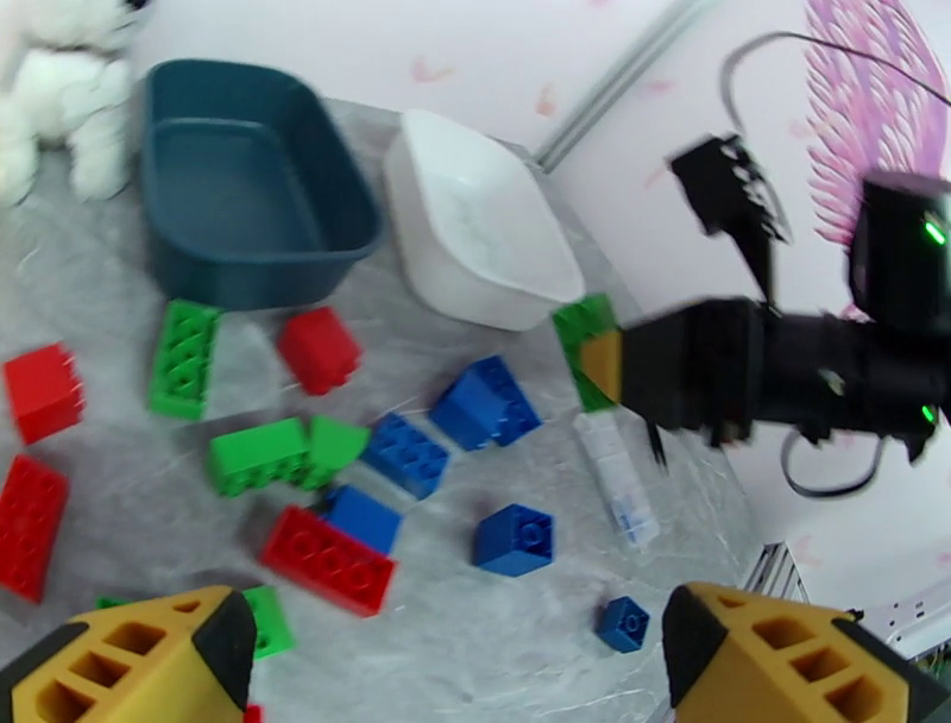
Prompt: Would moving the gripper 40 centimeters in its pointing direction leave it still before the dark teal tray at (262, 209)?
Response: no

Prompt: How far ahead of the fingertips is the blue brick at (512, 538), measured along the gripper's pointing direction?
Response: 14.1 centimeters

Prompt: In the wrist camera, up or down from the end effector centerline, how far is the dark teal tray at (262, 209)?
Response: up: 3.4 centimeters

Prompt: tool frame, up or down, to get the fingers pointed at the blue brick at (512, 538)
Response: down

